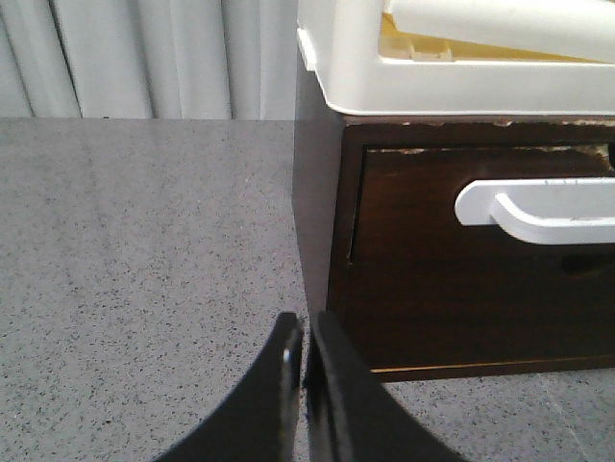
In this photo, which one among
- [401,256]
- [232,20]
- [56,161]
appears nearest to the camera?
[401,256]

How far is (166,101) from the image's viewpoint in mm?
739

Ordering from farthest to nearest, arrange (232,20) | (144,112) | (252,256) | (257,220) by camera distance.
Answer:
(144,112)
(232,20)
(257,220)
(252,256)

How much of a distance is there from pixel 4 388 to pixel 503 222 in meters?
0.356

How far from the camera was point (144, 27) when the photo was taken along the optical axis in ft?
2.221

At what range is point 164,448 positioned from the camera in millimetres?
311

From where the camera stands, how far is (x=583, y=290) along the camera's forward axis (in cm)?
32.4

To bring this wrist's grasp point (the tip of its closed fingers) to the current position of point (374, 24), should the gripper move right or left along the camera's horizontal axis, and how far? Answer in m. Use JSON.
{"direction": "right", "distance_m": 0.032}

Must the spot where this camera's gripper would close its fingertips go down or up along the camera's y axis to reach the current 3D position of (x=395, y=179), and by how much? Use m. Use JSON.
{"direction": "up", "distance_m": 0.051}

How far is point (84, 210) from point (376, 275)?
37.7 centimetres

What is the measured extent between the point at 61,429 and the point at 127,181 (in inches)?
12.97

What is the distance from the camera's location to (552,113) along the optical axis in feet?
0.847

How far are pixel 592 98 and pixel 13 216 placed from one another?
0.542 m

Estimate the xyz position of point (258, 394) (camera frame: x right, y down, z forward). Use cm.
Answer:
(-0.8, 2.9, 7.7)

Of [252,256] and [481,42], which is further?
[252,256]

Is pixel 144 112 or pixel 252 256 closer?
pixel 252 256

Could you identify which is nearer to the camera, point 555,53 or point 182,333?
point 555,53

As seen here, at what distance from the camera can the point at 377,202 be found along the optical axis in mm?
268

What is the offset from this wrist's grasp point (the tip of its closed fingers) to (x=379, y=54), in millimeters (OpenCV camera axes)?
(35, -110, 118)

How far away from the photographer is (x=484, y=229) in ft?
0.940

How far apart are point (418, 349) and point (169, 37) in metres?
0.560

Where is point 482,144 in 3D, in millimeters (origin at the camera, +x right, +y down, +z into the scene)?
(94, -36, 255)

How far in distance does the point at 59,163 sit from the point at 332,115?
0.484 meters

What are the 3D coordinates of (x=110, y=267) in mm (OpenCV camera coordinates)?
(-189, 53, 455)

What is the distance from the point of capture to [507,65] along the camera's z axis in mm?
242

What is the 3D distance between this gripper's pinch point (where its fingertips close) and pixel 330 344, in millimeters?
23

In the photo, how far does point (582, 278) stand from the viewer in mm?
317
